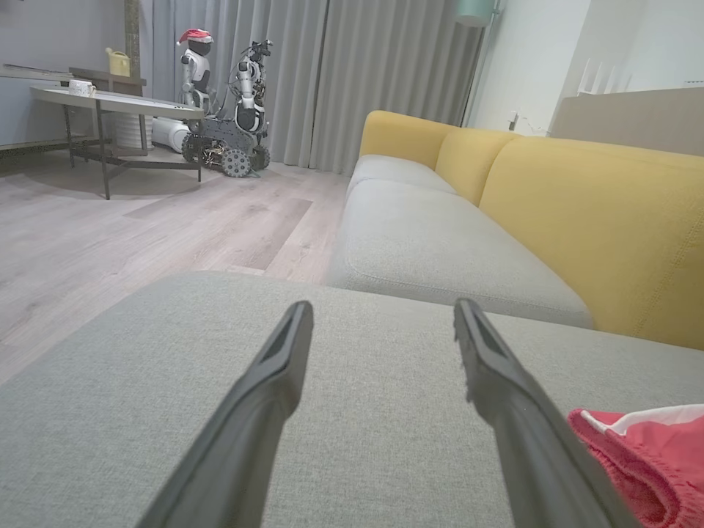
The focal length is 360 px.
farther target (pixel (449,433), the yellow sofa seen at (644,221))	yellow sofa seen at (644,221)
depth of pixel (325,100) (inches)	137.7
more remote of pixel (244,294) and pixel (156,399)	pixel (244,294)
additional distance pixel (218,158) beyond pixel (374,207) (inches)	65.5
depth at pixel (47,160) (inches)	89.4
